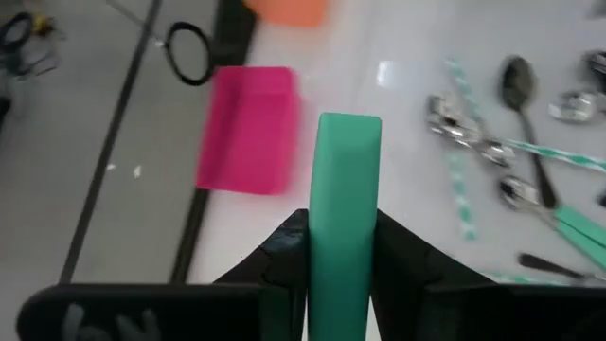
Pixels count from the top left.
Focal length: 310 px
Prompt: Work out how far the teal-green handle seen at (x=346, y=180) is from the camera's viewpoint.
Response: 8.3cm

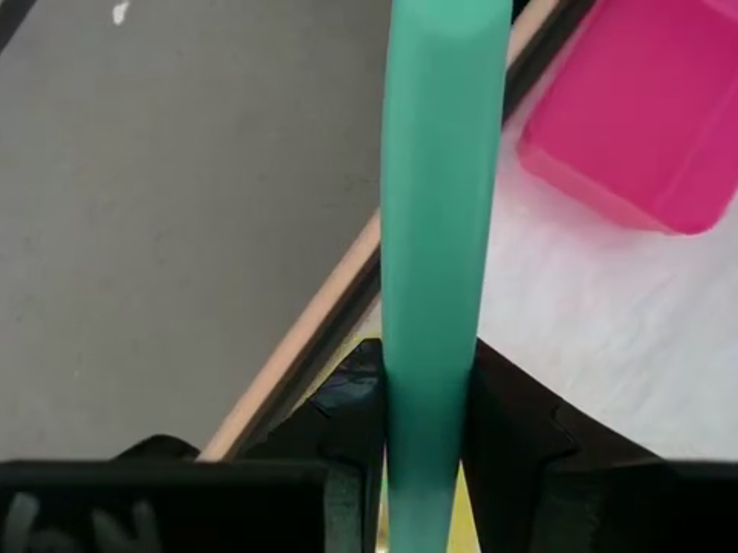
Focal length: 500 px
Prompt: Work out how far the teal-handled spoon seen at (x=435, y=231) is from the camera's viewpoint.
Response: 7.7cm

